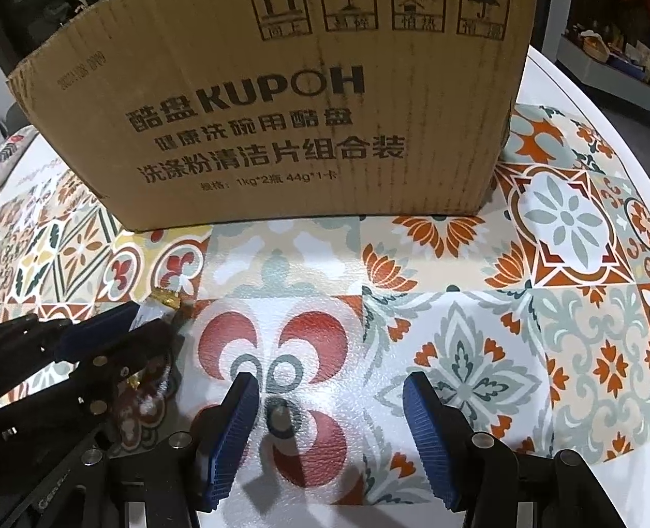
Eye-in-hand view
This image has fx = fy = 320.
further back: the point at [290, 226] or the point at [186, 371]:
The point at [290, 226].
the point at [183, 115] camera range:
11.4 centimetres.
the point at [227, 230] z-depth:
18.7 centimetres.
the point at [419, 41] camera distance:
8.3 centimetres.
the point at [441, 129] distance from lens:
11.6 centimetres.
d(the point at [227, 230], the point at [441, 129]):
13.2 centimetres.
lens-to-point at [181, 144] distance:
12.9 centimetres.
